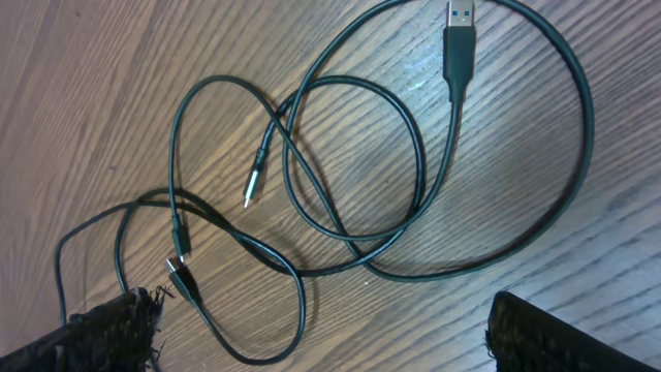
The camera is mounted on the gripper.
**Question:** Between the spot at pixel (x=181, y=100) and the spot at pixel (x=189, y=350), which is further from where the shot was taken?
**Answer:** spot at pixel (x=189, y=350)

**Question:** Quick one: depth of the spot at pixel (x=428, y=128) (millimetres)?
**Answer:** 189

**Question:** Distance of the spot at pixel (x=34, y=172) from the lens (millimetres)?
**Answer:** 367

